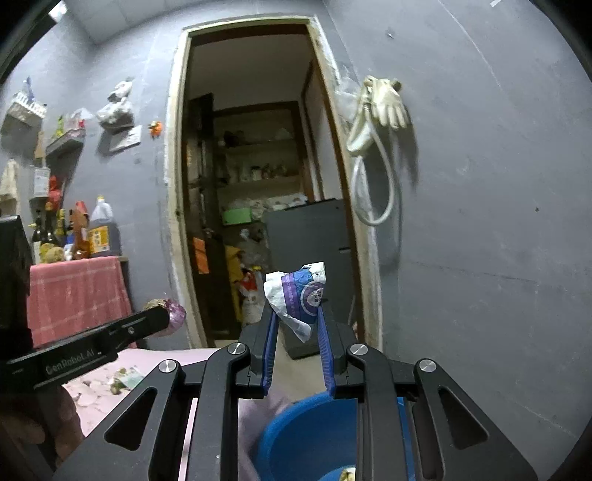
> Estimate the distance from the camera to the doorway at pixel 252,177. Measure in cm. Leave out the unit.
205.5
> Which is closer: the crumpled purple-white wrapper at pixel 297,296, pixel 235,114?
crumpled purple-white wrapper at pixel 297,296
> How far is the crumpled purple-white wrapper at pixel 297,296 from pixel 270,112, in cm? Leave out the unit.
240.7
> am i right that pixel 473,281 is further from camera than pixel 143,100
True or false?
False.
> Report the depth value at pixel 189,256. Measure in cm. Leave out the unit.
82.4
